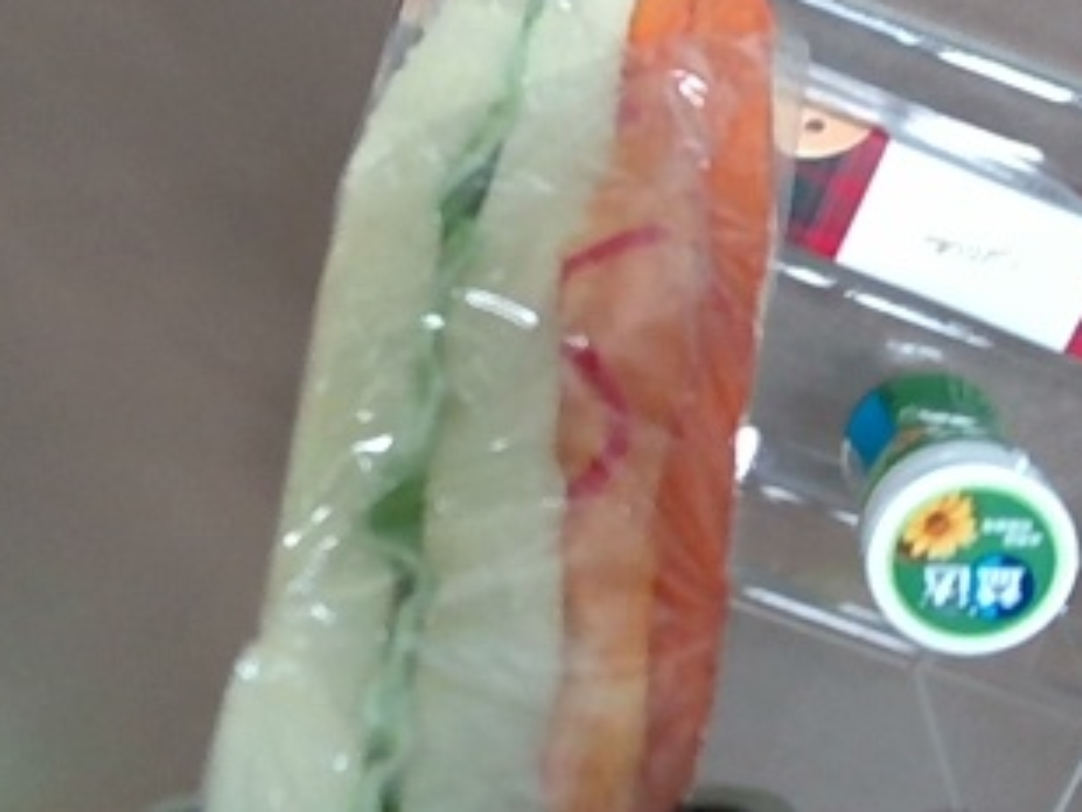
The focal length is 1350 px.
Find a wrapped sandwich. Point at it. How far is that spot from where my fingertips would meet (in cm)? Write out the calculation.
Where the fingertips would meet: pixel (501, 721), depth ~ 15.5 cm
Wrapped sandwich: pixel (502, 537), depth ~ 11.9 cm
Ahead = object depth - fingertip depth = 11.9 - 15.5 = -3.6 cm
Right of the fingertips ~ 0.2 cm
Down from the fingertips ~ -2.9 cm
Total distance = sqrt(ahead**2 + right**2 + down**2) = sqrt((-3.6)**2 + 0.2**2 + (-2.9)**2) = 4.6 cm
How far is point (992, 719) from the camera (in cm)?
54.1
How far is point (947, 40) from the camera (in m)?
0.487
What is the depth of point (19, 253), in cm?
52.7
